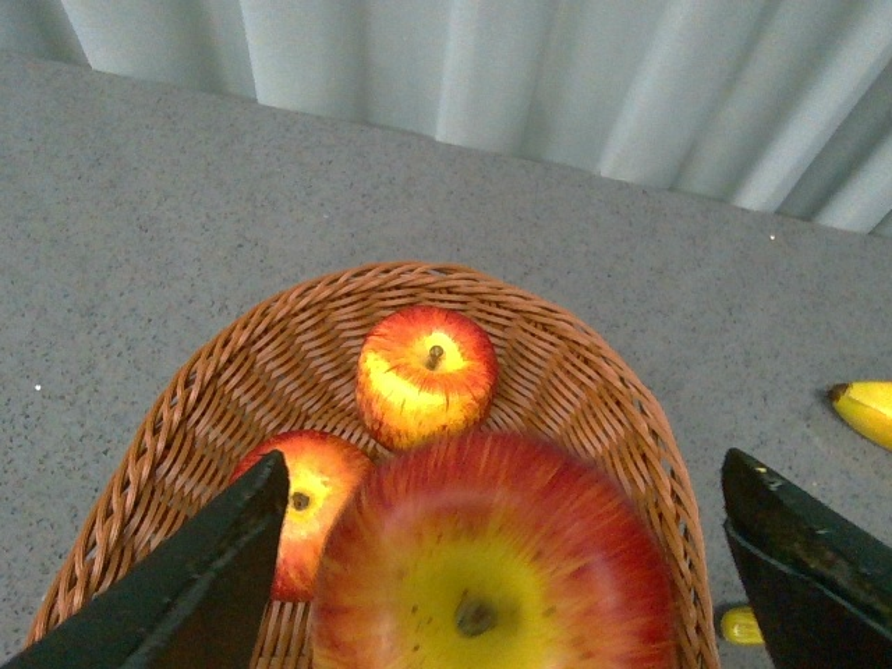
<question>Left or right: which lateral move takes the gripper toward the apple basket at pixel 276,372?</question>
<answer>left</answer>
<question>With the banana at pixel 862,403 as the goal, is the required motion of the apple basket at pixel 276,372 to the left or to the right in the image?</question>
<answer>right</answer>
